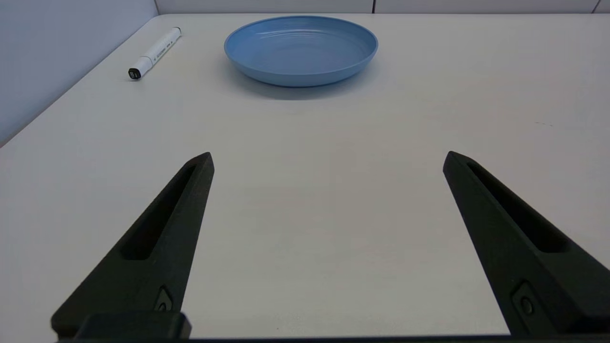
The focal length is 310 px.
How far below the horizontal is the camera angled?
Approx. 43 deg.

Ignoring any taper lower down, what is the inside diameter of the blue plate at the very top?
Approx. 19 cm.

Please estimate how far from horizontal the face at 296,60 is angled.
Approx. 1 deg.

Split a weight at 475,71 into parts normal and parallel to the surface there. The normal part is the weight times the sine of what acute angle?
Approx. 90 deg.

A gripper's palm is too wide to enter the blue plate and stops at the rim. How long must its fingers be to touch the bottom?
Approx. 2 cm.

